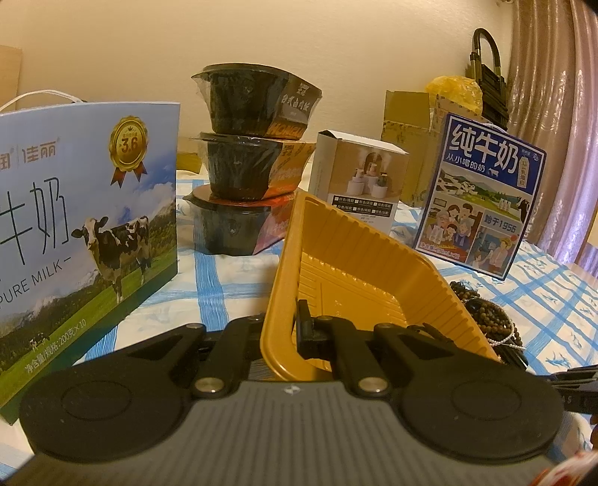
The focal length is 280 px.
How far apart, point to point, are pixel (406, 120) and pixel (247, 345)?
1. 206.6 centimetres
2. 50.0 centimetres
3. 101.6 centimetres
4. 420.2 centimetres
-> 3
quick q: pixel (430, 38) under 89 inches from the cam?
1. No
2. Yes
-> 2
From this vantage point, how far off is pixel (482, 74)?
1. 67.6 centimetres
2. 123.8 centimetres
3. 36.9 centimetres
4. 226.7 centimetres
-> 2
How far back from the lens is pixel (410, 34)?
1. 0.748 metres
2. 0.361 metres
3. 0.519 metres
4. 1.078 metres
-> 4
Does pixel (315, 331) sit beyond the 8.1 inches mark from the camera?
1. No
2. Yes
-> 1
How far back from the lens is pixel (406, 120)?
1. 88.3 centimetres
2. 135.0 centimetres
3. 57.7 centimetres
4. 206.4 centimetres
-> 1
